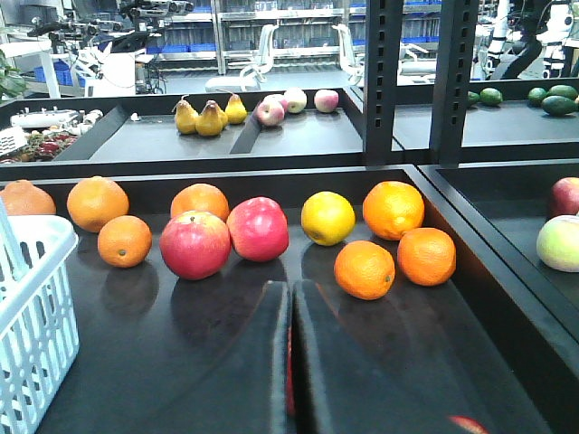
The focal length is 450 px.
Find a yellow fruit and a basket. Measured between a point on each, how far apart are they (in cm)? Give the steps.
Yellow fruit: at (328, 217), depth ≈ 66.7 cm
Basket: at (39, 334), depth ≈ 40.1 cm
Gap in the image plane ≈ 29.7 cm
Depth gap = 66.7 - 40.1 = 26.6 cm
Distance = √(gap in the image plane² + depth gap²) = √(29.7² + 26.6²) = 39.9 cm
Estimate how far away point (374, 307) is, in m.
0.561
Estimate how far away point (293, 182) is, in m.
0.819
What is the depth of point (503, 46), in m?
2.460
